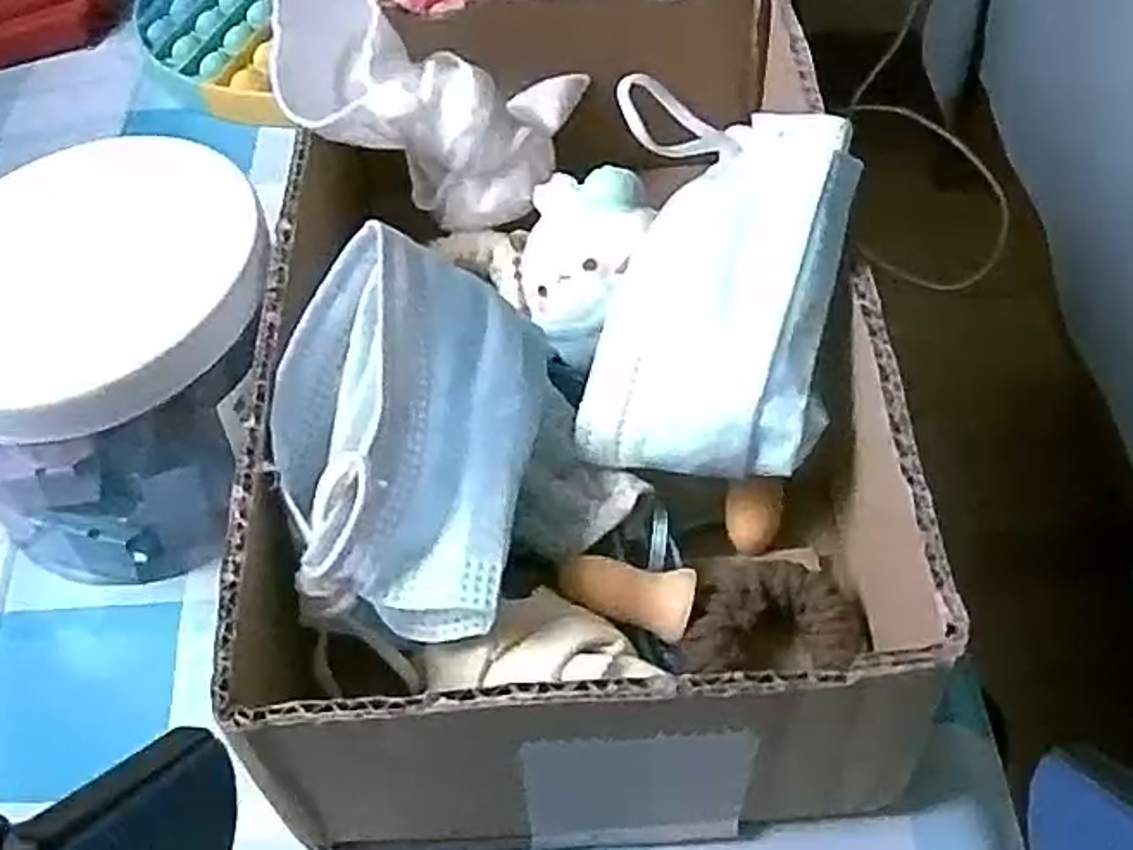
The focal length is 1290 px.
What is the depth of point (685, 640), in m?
0.27
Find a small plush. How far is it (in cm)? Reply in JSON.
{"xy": [590, 223], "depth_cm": 30.7}
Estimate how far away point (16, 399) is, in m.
0.25
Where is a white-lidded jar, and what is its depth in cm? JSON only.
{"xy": [81, 309], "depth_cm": 26.9}
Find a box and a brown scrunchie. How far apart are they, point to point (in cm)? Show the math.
Box: at (513, 768), depth ≈ 22.5 cm
Brown scrunchie: at (771, 612), depth ≈ 27.7 cm
Gap across the image ≈ 5.5 cm
Depth gap = 27.7 - 22.5 = 5.2 cm
Distance = √(gap across the image² + depth gap²) = √(5.5² + 5.2²) = 7.6 cm
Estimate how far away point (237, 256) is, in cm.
27.7
